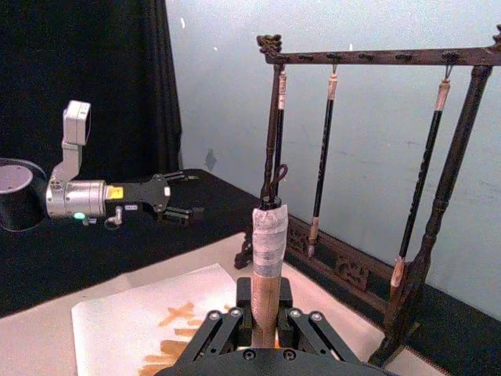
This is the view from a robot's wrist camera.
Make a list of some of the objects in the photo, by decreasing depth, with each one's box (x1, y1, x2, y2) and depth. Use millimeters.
- black curtain: [0, 0, 181, 182], 970 mm
- white paper sheet: [71, 264, 236, 376], 396 mm
- dark wooden brush rack: [258, 25, 501, 366], 389 mm

